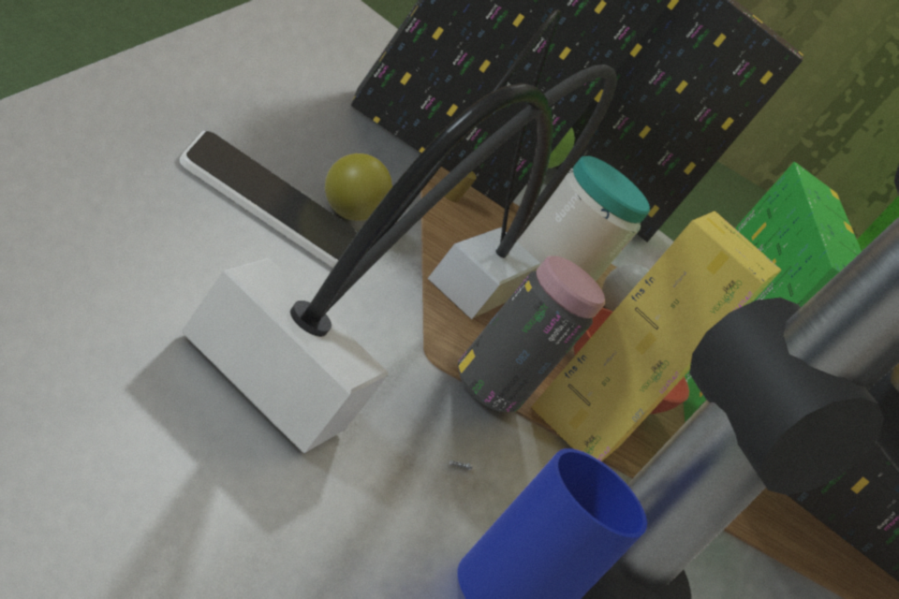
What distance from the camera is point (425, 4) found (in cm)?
128.1

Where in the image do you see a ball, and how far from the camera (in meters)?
(357,185), 1.090 meters

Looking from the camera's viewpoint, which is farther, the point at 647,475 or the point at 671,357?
the point at 671,357

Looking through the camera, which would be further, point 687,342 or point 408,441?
point 687,342

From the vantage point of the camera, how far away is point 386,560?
794mm

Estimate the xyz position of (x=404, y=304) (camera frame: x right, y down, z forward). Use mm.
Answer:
(-37, 4, 1069)

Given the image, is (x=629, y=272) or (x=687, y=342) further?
(x=629, y=272)

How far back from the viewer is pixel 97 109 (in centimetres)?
100.8

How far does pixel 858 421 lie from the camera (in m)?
0.809

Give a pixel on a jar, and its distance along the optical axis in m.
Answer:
(587,218), 1.178 m

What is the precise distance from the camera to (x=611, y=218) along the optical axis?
1177 millimetres

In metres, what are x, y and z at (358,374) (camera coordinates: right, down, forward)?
(-0.056, 0.046, 0.818)

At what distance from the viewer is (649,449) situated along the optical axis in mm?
1136

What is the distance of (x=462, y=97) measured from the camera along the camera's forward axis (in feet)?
4.336

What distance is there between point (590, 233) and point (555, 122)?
0.618 feet

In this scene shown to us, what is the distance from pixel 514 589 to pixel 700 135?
33.96 inches

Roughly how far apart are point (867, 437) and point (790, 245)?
465 mm

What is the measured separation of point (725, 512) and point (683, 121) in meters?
0.770

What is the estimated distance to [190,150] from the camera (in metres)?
1.030
